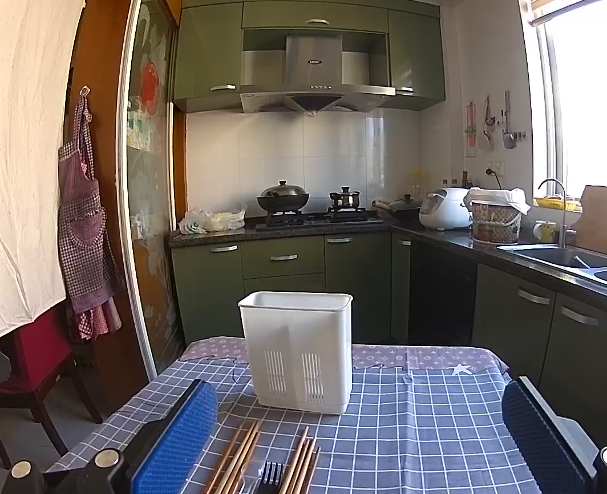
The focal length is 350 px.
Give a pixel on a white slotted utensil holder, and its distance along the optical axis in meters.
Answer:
(299, 350), 0.437 meters

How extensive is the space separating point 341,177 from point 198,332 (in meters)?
1.432

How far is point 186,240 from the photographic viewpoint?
6.250 ft

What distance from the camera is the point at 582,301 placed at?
647 millimetres

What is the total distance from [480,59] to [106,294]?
93.48 inches

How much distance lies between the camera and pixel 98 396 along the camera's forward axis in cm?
150.2

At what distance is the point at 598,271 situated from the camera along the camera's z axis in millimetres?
758

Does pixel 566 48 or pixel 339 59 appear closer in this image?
pixel 566 48

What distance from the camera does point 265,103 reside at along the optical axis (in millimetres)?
2154

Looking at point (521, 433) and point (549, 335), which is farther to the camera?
point (549, 335)

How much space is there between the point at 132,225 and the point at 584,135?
2.114 meters

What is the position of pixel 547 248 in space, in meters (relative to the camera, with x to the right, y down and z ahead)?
(0.943, -0.020, 1.136)

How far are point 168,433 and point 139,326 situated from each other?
1473 millimetres

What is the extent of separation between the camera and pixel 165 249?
1.883 meters

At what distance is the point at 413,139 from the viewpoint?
2.514 m

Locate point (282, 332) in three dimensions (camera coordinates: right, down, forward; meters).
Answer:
(-0.028, 0.108, 0.438)

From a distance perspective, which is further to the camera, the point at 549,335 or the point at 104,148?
the point at 104,148

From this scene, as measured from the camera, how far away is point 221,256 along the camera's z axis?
194.5cm
